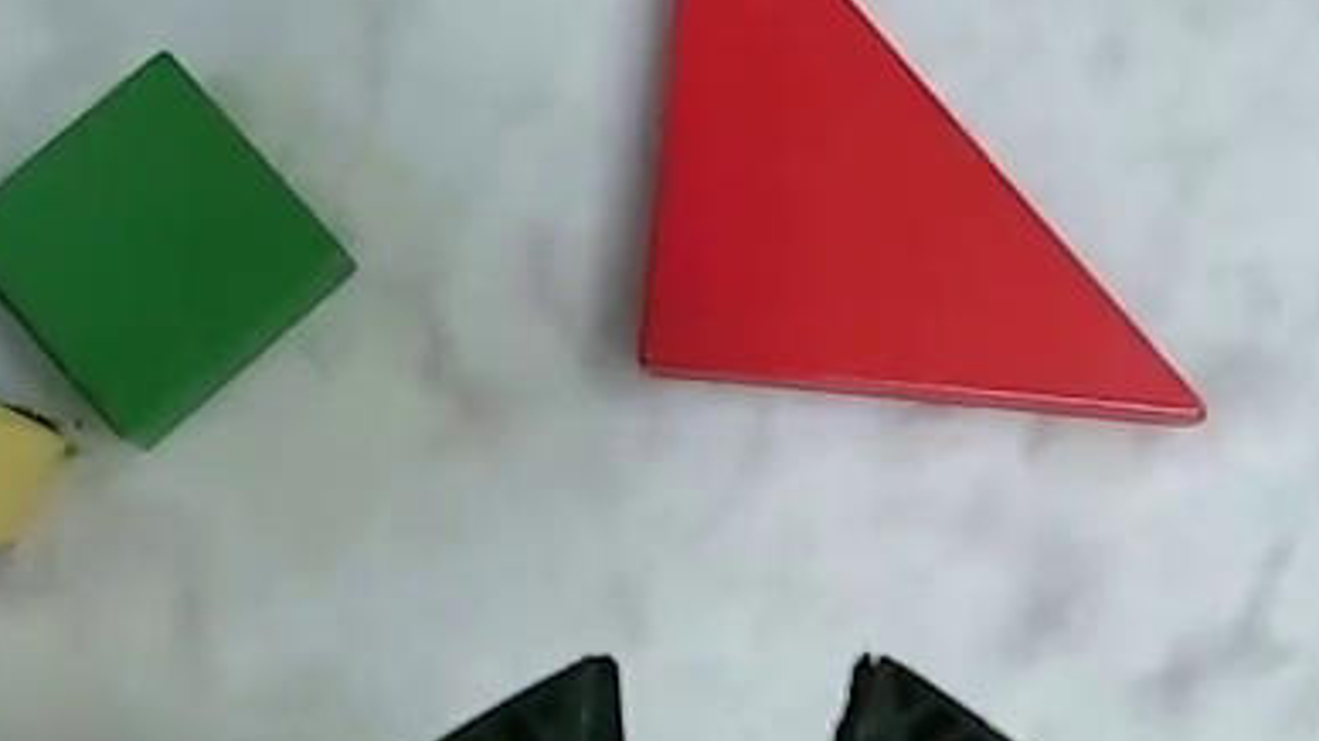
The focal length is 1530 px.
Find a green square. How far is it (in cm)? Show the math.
Pixel: (144, 243)
Endpoints: (56, 138), (246, 360)
Apparent span = √((246 - 56)² + (360 - 138)²) = 292 px
True span ≈ 3.5 cm
Depth = focal length × true span / apparent span = 1530 × 3.5 / 292 = 18.3 cm
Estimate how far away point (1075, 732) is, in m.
0.191
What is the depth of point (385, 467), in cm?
19.2
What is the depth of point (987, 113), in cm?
20.0
